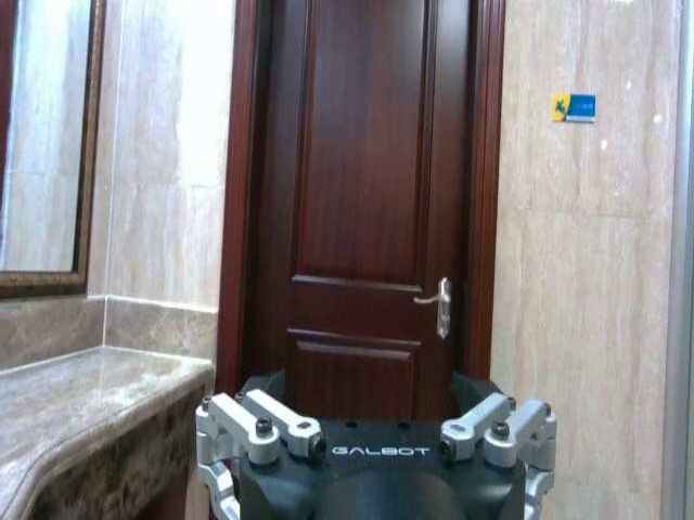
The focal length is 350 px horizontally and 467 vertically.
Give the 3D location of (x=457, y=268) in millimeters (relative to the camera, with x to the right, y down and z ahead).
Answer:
(344, 12, 1161)

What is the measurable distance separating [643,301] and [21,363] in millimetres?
1683

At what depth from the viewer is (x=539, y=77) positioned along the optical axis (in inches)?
42.62

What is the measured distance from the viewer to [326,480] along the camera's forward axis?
11.4cm

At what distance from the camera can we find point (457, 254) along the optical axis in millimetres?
1163

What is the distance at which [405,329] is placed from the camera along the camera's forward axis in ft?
3.817

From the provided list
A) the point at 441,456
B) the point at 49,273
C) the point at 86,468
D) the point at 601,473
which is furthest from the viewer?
the point at 601,473

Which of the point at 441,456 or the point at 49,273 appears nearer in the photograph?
the point at 441,456

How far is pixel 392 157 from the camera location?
119.2 cm

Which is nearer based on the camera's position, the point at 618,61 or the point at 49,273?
the point at 49,273

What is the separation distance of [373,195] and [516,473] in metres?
1.096

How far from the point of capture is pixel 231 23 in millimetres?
1147

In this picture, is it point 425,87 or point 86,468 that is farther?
point 425,87

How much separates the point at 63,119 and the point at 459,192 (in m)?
1.321

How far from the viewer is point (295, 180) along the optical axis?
3.958ft

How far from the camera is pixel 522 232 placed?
1.063m

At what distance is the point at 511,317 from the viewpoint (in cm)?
105.3

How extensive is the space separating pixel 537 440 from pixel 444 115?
3.767 ft

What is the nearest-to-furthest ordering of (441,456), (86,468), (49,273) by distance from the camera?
(441,456)
(86,468)
(49,273)

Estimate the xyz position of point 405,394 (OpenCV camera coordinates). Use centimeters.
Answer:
(17.1, 32.6, 115.5)

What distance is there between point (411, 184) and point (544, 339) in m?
0.548

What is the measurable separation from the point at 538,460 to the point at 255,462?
117mm

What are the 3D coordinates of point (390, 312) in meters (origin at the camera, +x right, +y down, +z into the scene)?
(0.125, 0.123, 1.169)
